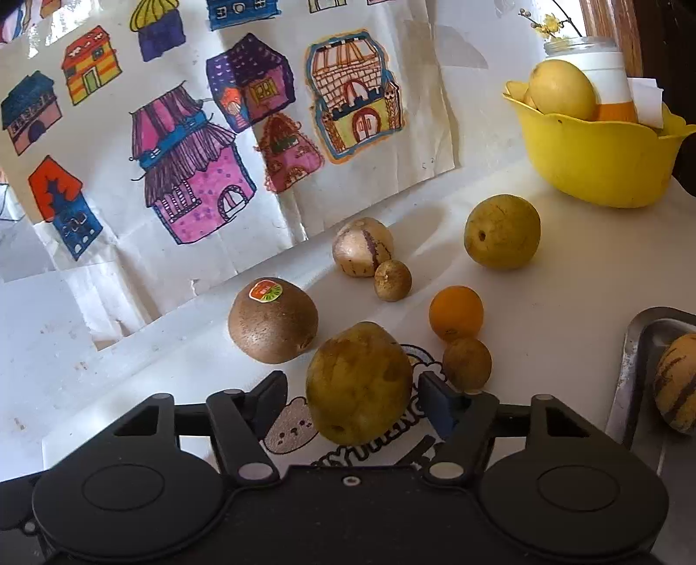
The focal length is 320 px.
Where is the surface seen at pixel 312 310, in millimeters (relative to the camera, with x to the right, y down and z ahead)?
(-24, 7, 203)

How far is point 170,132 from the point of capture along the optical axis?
0.568ft

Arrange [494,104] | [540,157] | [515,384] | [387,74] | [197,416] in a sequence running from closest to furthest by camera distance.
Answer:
[197,416] → [515,384] → [387,74] → [540,157] → [494,104]

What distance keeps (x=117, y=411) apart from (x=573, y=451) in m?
0.302

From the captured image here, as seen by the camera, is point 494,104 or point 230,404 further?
point 494,104

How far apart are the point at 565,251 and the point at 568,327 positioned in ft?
0.254

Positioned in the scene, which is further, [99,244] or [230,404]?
[99,244]

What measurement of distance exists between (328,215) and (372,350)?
16.3 cm

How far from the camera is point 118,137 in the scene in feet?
0.510

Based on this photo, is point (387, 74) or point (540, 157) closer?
point (387, 74)

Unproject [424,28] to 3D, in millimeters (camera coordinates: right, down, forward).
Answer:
(65, -243, 211)

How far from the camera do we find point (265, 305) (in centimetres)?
19.1

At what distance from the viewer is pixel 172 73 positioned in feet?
0.493

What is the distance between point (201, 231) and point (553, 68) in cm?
29.3

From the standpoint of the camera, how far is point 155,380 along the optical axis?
232 millimetres

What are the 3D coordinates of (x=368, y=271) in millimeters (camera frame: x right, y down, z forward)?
(13, -21, 244)

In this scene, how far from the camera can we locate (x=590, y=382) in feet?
0.458

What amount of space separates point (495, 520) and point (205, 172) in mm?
239

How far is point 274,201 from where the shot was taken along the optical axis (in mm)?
230

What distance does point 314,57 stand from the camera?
191 millimetres

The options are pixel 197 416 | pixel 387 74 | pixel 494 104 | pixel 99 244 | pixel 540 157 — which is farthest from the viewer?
pixel 494 104

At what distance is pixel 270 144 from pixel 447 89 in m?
0.184

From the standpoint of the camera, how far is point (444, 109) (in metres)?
0.264
